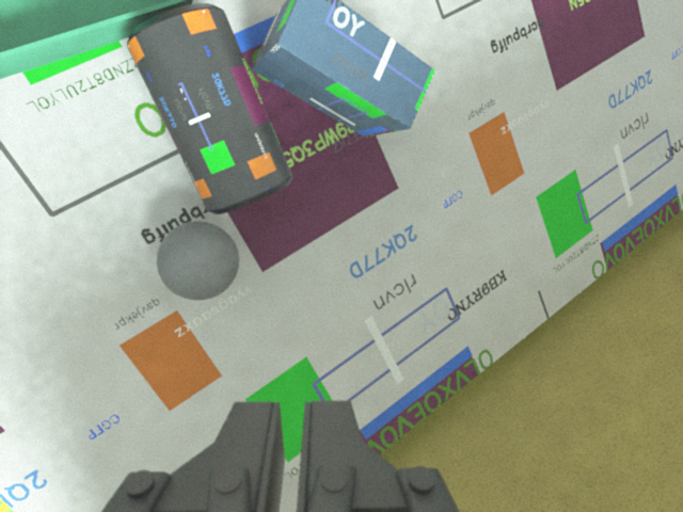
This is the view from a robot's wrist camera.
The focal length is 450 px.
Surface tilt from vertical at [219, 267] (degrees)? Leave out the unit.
68
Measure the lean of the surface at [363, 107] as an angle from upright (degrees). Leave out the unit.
0
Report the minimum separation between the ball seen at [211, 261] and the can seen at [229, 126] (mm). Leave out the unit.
8
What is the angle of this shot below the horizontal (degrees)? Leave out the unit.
65
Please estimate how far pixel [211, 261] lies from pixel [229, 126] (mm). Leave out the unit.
89
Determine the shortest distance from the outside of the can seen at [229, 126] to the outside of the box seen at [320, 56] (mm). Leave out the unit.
12
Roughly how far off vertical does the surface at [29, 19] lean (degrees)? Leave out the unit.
90
